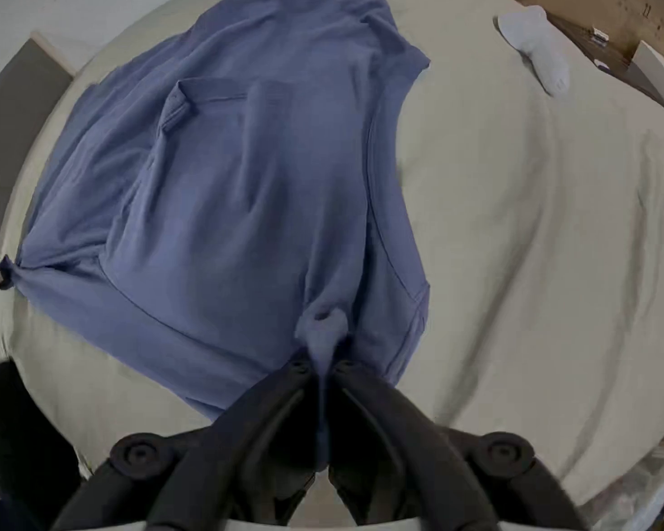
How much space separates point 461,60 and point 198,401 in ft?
1.051

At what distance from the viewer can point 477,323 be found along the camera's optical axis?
0.115 meters

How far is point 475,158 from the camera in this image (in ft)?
0.436

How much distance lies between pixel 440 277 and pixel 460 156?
76 mm

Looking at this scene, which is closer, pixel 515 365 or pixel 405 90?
pixel 515 365

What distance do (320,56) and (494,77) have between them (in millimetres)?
145

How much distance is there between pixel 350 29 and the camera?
0.156 m

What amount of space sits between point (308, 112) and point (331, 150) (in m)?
0.035

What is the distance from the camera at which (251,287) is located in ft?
0.456

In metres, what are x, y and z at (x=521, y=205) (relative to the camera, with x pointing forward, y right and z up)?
(0.122, 0.112, 0.033)

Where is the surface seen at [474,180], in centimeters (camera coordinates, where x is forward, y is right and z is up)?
(13.0, 8.4, 4.8)

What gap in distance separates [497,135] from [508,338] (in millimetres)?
127

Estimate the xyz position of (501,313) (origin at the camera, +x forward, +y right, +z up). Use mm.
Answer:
(114, 87, -26)

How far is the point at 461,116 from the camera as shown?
14.1cm

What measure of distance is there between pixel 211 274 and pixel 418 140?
0.150 m

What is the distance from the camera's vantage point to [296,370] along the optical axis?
8.8 centimetres

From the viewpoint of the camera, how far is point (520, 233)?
119 millimetres

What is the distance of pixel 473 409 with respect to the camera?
4.23 inches

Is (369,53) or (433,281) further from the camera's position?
(369,53)

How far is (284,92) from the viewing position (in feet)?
0.497

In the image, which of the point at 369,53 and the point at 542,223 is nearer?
the point at 542,223
